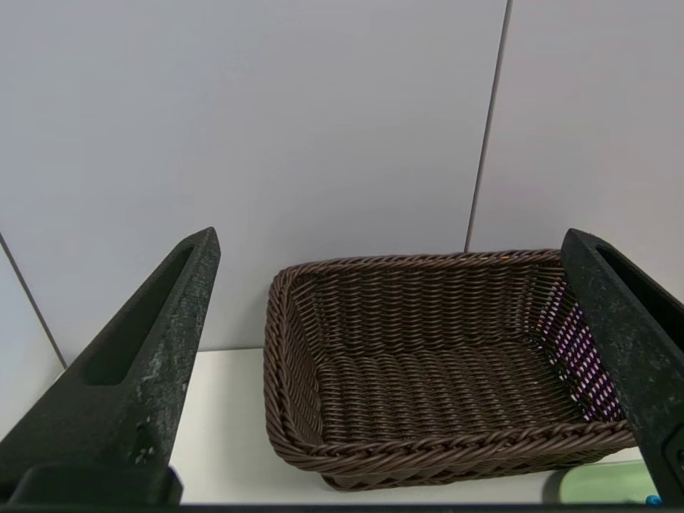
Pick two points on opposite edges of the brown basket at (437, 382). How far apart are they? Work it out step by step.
True size ≈ 18.7 cm
Edges: (437, 256), (454, 480)
Size in pixels = √((454 − 437)² + (480 − 256)²) = 225 px
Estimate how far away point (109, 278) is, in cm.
42.6
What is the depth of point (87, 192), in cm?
37.7
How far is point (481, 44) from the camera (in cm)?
33.7
